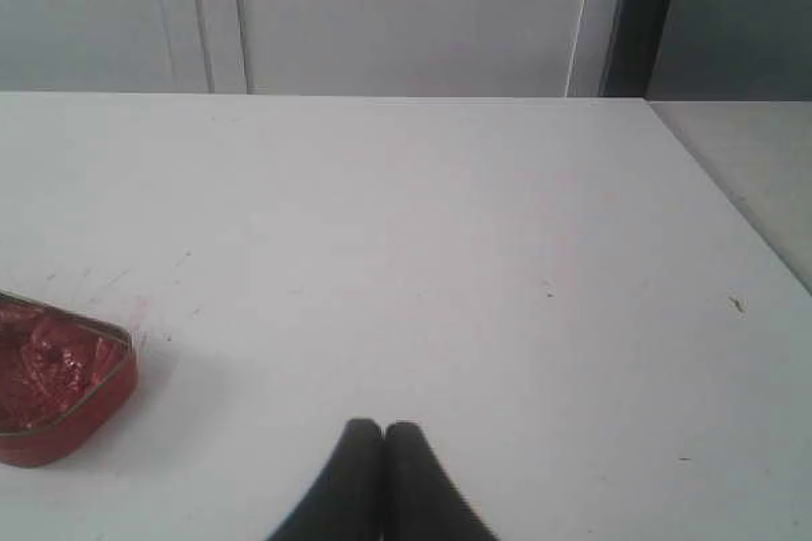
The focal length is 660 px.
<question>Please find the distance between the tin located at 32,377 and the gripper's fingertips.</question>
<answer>Around 15.3cm.</answer>
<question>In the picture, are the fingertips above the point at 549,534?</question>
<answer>Yes.</answer>
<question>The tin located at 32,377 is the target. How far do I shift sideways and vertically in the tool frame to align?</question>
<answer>Left by 11.5cm, down by 3.1cm.</answer>
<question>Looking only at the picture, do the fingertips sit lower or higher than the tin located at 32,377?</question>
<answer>Lower.</answer>
